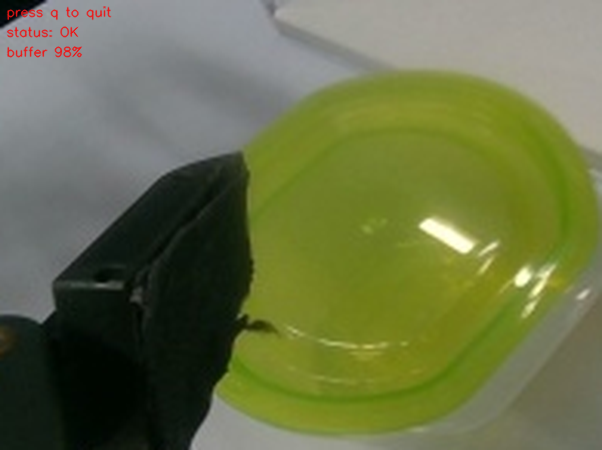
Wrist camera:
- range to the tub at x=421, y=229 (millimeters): 163
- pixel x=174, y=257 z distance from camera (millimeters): 76
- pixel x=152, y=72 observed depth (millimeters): 372
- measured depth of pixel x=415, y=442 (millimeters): 189
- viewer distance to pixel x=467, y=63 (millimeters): 258
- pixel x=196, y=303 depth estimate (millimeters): 83
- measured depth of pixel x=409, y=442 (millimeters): 190
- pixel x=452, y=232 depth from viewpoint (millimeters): 158
